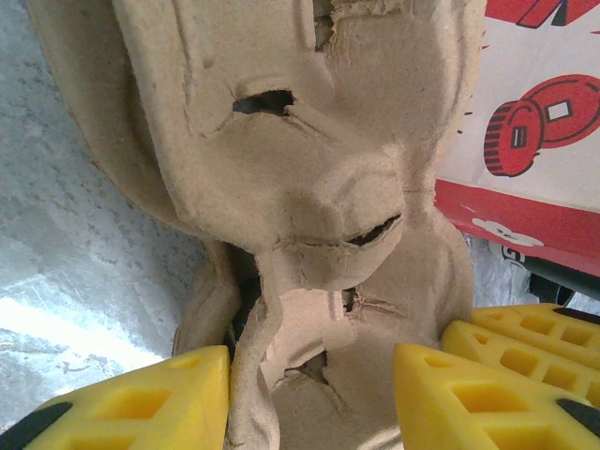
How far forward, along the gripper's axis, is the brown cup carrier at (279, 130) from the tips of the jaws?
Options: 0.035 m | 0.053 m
0.035 m
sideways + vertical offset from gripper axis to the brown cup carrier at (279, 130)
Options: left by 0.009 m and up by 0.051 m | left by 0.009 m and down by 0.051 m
left by 0.009 m and up by 0.051 m
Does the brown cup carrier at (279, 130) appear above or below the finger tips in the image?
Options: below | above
above
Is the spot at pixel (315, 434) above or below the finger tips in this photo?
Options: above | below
below
